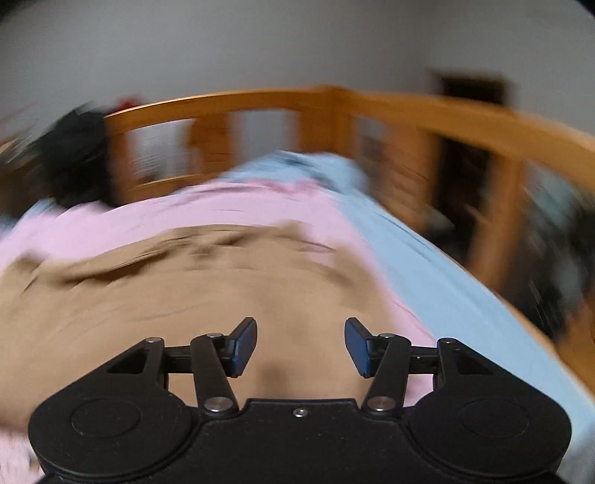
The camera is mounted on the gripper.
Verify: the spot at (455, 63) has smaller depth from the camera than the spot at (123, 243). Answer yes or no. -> no
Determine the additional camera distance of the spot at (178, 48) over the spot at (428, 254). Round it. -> 113 centimeters
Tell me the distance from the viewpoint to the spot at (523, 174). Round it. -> 26 centimeters
